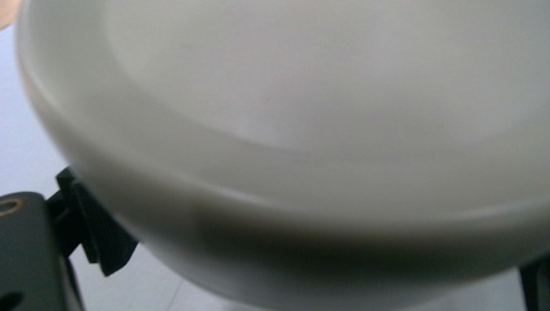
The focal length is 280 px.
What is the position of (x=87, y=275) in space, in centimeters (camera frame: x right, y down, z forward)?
(-11.4, 7.3, 17.0)

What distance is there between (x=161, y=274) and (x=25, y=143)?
15.8cm

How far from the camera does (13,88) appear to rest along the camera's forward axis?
0.250m

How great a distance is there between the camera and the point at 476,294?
0.173 meters

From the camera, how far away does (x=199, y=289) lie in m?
0.168

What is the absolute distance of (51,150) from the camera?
216 mm

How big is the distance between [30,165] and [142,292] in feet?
0.441

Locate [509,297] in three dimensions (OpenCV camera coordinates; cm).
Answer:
(14.5, 8.8, 17.3)

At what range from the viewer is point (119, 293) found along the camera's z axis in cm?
16.5

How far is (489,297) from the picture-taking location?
0.565ft

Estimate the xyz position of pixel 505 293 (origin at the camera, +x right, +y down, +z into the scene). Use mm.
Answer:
(143, 86, 174)

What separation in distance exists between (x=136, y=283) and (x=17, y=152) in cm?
14.7

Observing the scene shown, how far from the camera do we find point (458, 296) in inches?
6.77

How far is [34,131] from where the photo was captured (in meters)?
0.225

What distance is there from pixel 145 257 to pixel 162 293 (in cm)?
2.6

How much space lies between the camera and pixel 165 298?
16.4 centimetres
